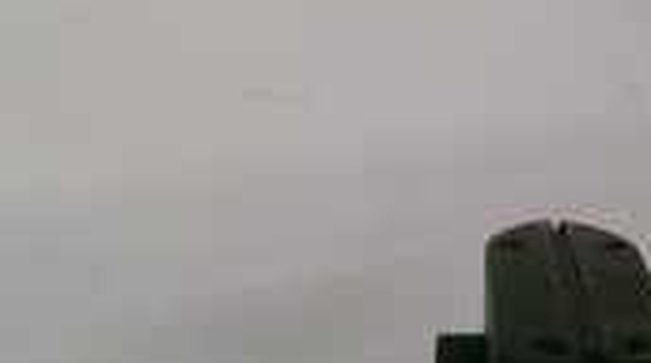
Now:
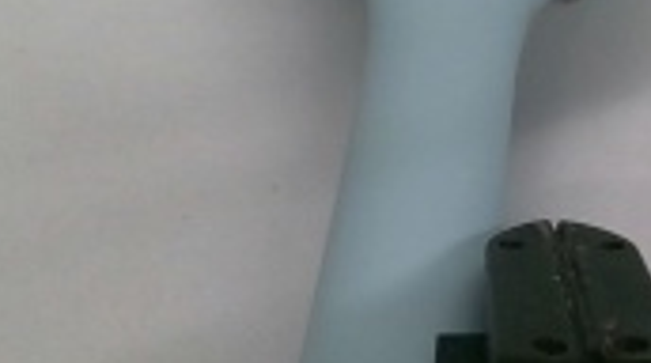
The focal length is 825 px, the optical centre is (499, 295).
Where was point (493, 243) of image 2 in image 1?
on the gripper
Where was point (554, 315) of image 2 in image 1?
on the gripper
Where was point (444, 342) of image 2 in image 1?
on the gripper
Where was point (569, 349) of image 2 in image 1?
on the gripper
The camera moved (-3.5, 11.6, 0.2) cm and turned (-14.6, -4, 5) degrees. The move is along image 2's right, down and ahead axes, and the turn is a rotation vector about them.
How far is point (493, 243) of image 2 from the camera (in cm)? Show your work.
Match in image 1: it moves with the camera, so can't triangulate
Depth ≈ 10.1 cm
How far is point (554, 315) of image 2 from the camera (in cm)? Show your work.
Match in image 1: it moves with the camera, so can't triangulate
Depth ≈ 8.5 cm
